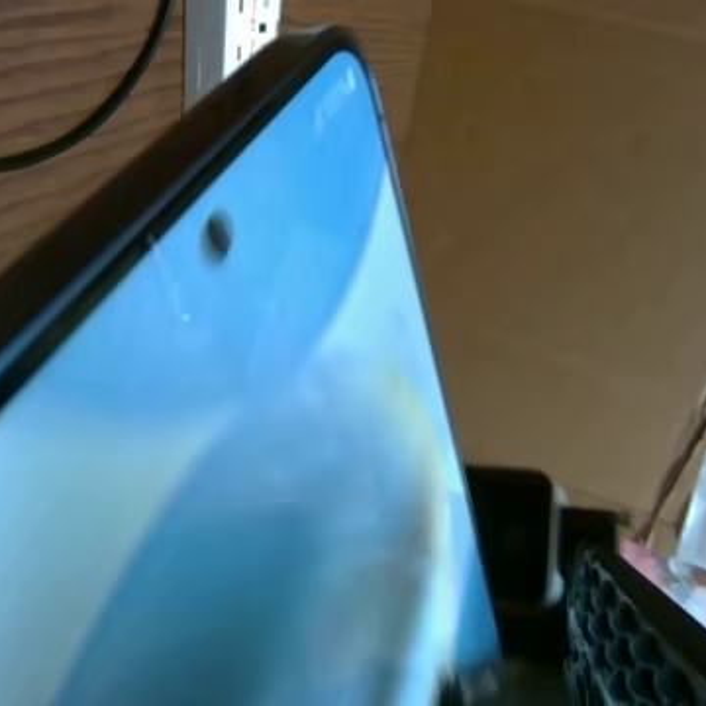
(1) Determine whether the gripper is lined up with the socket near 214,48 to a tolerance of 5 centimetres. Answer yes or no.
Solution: No
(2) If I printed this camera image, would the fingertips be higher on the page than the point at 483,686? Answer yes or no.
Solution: Yes
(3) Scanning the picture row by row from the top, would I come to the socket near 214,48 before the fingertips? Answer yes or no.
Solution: Yes
